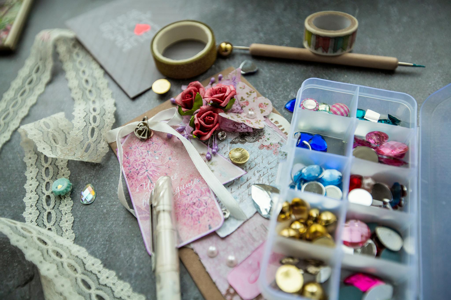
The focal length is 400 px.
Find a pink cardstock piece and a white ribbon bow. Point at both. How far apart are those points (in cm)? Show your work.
Pink cardstock piece: pixel (184, 186), depth ≈ 23.4 cm
White ribbon bow: pixel (191, 152), depth ≈ 23.8 cm
Gap across the image ≈ 2.0 cm
Depth gap = 23.8 - 23.4 = 0.4 cm
Total distance = sqrt(gap across the image^2 + depth gap^2) = sqrt(2.0^2 + 0.4^2) = 2.0 cm
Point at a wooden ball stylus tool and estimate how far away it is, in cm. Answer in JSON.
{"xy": [317, 58], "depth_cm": 27.6}
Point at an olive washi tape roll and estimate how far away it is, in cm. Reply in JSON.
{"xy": [181, 35], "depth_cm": 29.3}
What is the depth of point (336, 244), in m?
0.190
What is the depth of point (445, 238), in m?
0.208
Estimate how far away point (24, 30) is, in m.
0.335
